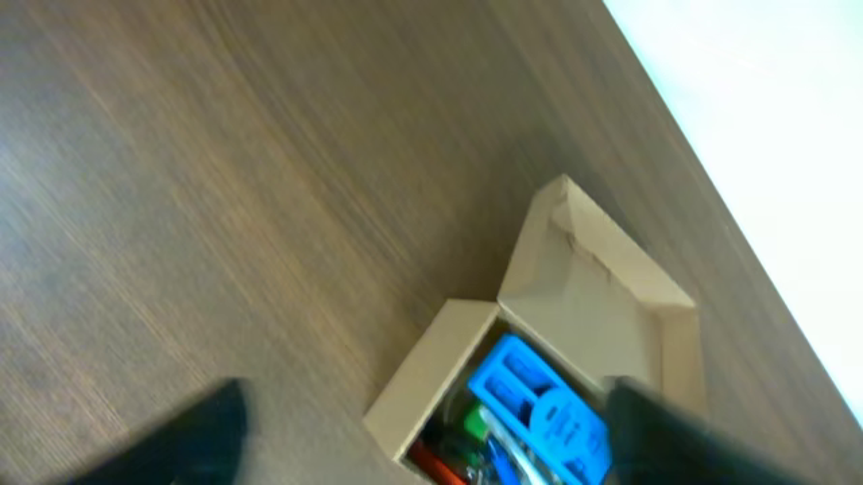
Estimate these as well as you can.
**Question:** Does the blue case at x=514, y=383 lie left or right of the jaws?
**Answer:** right

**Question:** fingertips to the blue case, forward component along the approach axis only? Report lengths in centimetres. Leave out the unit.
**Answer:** 18.0

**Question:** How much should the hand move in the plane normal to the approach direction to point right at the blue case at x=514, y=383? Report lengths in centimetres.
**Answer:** right: 6.2, down: 16.8

